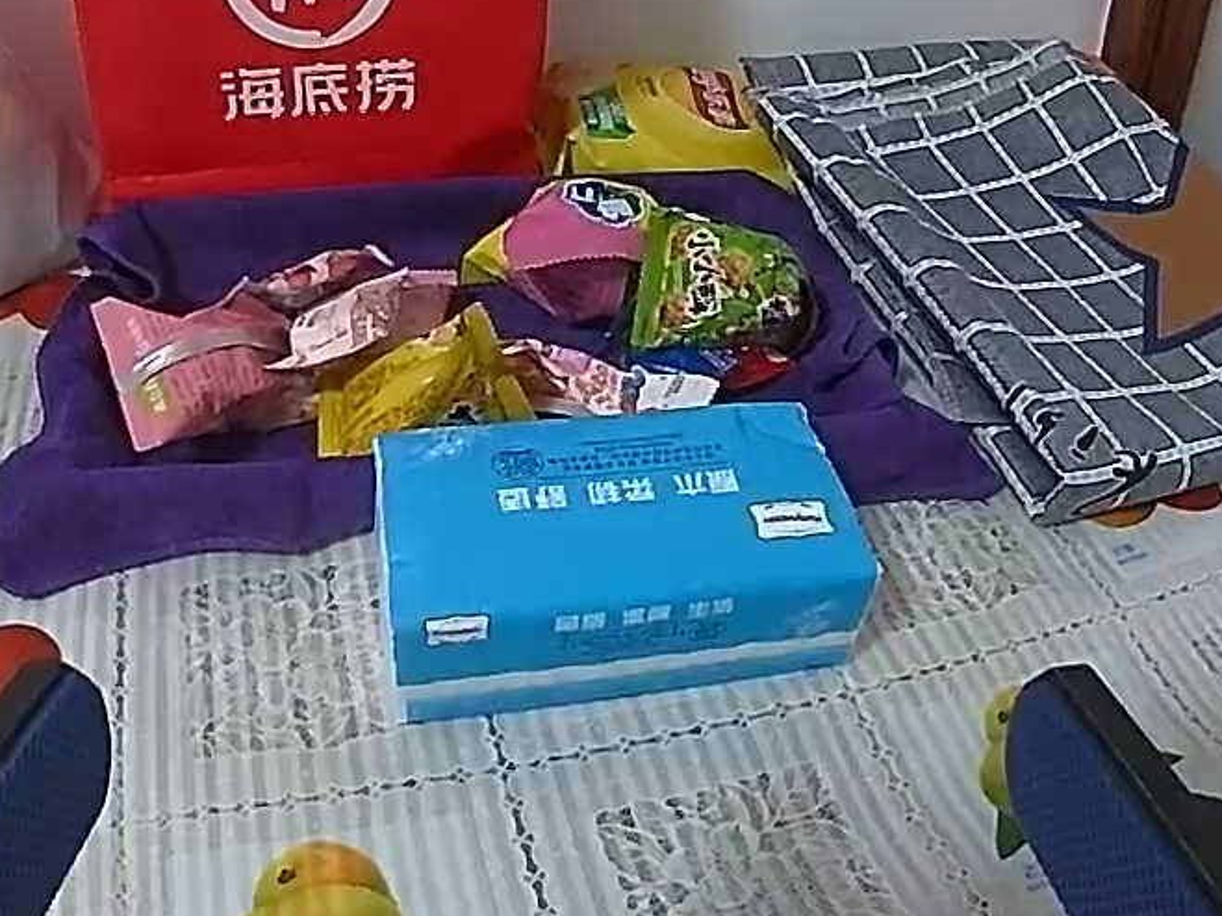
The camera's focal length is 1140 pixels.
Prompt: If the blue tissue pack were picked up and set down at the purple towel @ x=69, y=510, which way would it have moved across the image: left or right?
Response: left

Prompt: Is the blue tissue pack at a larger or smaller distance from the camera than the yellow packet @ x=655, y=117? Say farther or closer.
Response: closer

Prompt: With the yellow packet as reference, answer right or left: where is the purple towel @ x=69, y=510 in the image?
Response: left

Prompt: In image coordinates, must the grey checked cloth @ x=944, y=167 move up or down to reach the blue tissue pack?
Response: down

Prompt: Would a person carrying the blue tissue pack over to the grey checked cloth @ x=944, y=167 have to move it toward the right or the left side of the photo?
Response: right

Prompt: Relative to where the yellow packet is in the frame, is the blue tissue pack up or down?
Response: down

